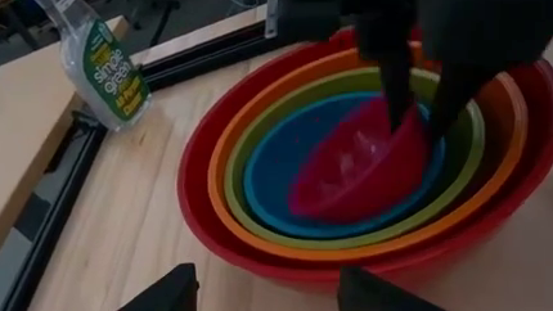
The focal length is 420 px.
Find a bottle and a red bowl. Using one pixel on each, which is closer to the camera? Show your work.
Bottle: at (106, 79), depth ≈ 60.9 cm
Red bowl: at (309, 275), depth ≈ 23.3 cm
Depths: 23.3 < 60.9
Closer: red bowl
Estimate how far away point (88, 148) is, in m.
0.641
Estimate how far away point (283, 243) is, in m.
0.270
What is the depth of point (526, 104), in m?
0.254
